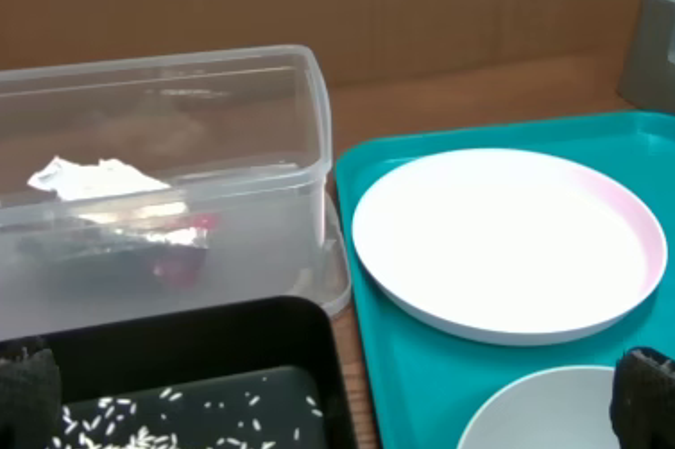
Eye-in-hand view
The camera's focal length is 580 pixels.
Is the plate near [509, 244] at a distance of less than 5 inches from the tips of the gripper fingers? No
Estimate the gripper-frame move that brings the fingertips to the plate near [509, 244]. Right: 4.3 inches, down: 5.4 inches and forward: 9.5 inches
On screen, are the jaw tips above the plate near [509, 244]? No
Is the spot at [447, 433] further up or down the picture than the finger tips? Down
